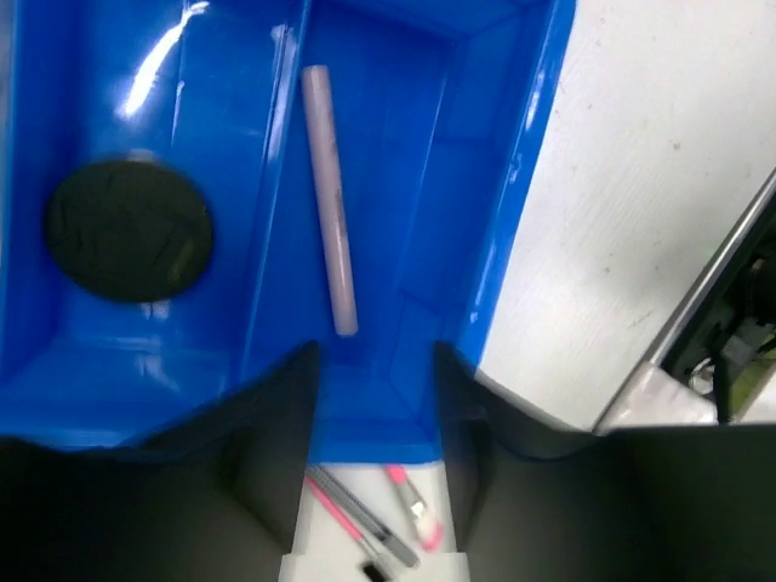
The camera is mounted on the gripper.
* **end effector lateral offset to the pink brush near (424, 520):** Right by 28mm
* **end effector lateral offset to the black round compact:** Left by 99mm
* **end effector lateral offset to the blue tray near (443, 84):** Right by 32mm
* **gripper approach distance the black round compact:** 58mm
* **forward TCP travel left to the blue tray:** 150mm
